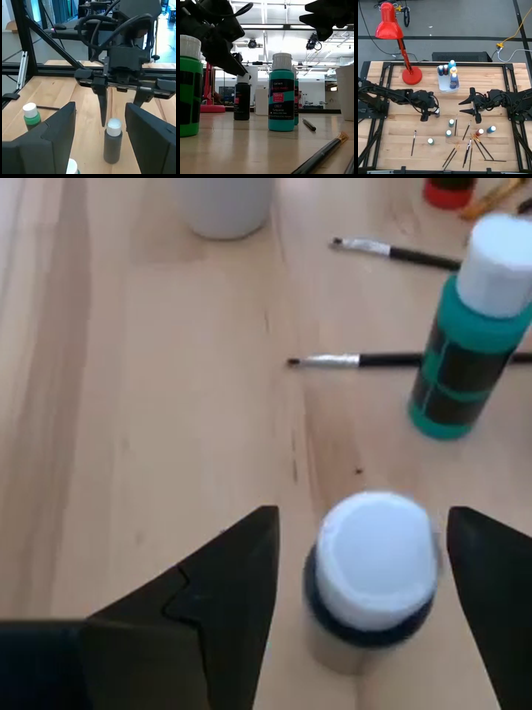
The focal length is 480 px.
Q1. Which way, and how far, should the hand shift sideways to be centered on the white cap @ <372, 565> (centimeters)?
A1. right: 0.1

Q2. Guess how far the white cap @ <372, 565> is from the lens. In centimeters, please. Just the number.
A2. 10.8

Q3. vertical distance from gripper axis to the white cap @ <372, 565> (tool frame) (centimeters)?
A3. down: 0.6

